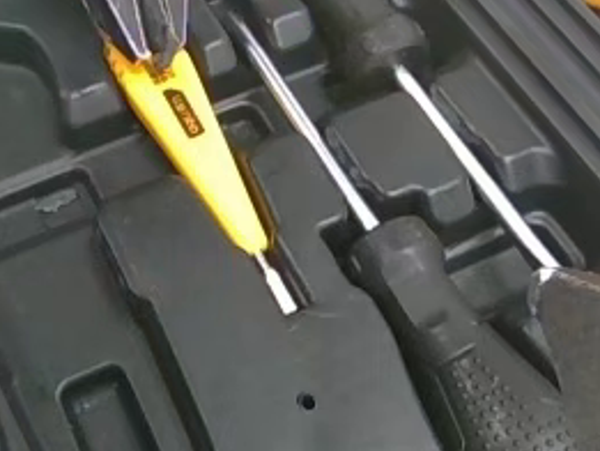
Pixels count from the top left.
1. What's the distance from my viewpoint to point (490, 417)? In mm, please.
171 mm.
2. In three-dimensional space, how far apart are point (401, 337) and point (290, 222)? In mm, please.
33 mm.
3. I'd like to know the distance between point (359, 392) and point (451, 268). In mm, please.
38 mm.
4. Where along the depth axis is point (451, 268), counting from the camera? In mm, please.
198 mm.
5. Could you estimate how far point (290, 222) is from the camera? In mm, please.
194 mm.
6. Which one is deeper in the image, point (359, 392) or point (168, 136)?
Point (168, 136).
7. Checking: how far is point (189, 164) from my camera right now? In mm, please.
199 mm.
8. please estimate depth for point (401, 337)
In mm, please.
183 mm.
